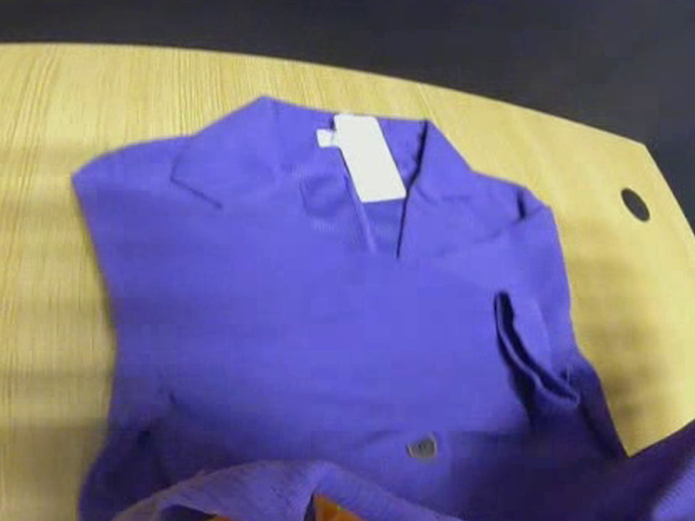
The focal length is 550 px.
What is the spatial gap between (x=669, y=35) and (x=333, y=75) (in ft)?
1.311

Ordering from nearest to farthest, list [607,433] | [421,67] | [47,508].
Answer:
[47,508] → [607,433] → [421,67]

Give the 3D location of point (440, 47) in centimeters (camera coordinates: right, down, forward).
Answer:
(10.2, -25.4, 51.8)

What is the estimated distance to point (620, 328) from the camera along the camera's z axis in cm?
51.9

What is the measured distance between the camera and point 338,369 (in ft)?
1.193

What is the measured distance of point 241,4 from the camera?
42.3 cm

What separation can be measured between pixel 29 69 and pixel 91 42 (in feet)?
0.221

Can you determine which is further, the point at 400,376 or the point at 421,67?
the point at 421,67

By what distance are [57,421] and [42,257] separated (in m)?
0.139

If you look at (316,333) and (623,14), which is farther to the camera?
(623,14)

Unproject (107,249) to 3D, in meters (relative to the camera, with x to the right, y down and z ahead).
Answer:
(-0.171, -0.011, 0.355)

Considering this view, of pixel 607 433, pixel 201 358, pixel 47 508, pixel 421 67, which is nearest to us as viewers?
pixel 47 508

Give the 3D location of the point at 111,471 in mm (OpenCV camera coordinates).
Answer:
(-137, 141, 268)

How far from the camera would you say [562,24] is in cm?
48.2

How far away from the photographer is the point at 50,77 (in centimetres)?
42.0

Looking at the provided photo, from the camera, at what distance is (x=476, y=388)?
15.45 inches

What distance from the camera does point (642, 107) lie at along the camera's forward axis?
636 millimetres

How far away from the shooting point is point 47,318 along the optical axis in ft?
1.056

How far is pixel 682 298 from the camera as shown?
60.5 centimetres

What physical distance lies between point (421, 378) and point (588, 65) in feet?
1.521

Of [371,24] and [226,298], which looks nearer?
[226,298]

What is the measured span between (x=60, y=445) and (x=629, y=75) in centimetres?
72.2

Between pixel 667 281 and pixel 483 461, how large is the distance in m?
0.424
